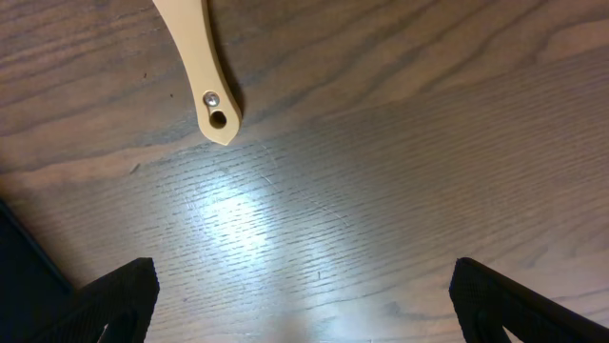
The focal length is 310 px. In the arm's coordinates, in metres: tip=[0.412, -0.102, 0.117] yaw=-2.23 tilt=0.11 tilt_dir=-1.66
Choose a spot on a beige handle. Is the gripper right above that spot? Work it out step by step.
Beige handle: pixel (185, 13)
Spot straight below the gripper: (285, 153)
Offset right in the image ≈ -0.052 m
Offset up in the image ≈ 0.085 m
Image right, in the arm's axes = (cos(yaw), sin(yaw)) = (cos(-2.23), sin(-2.23)) = (-0.612, -0.790)
Image up, in the arm's axes = (-sin(yaw), cos(yaw)) = (0.790, -0.612)
Move = offset right × image right + offset up × image up = -0.052 × (-0.612, -0.790) + 0.085 × (0.790, -0.612) = (0.099, -0.011) m
New position = tip + move = (0.412, -0.102) + (0.099, -0.011) = (0.511, -0.113) m
Distance to move = √(0.099² + (-0.011)²) = 0.100 m
Lined up (within 0.02 m)? 0.100 ≥ 0.02, so no
